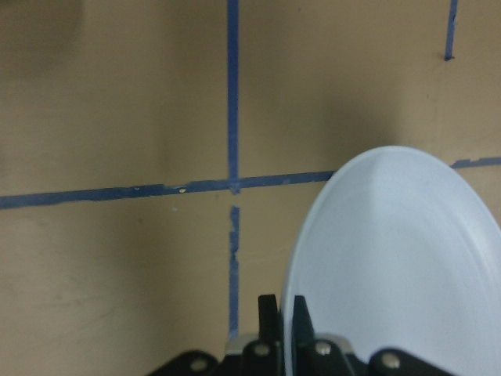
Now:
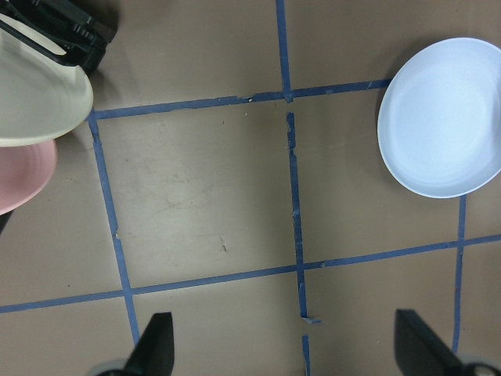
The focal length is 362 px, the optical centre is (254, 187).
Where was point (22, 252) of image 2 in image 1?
out of view
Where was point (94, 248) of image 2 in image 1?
out of view
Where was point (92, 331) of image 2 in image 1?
out of view
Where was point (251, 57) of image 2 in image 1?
[187, 132]
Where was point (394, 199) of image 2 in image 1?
hidden
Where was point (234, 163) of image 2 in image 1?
[152, 275]
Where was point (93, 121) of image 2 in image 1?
out of view
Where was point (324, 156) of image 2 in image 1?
[274, 262]
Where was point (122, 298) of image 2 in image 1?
out of view
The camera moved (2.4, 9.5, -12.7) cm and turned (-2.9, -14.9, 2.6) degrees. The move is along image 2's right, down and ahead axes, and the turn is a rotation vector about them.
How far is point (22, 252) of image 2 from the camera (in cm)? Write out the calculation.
In image 1: out of view, so can't triangulate
Estimated depth ≈ 46.6 cm
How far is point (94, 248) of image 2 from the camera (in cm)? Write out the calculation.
In image 1: out of view, so can't triangulate
Estimated depth ≈ 47.5 cm
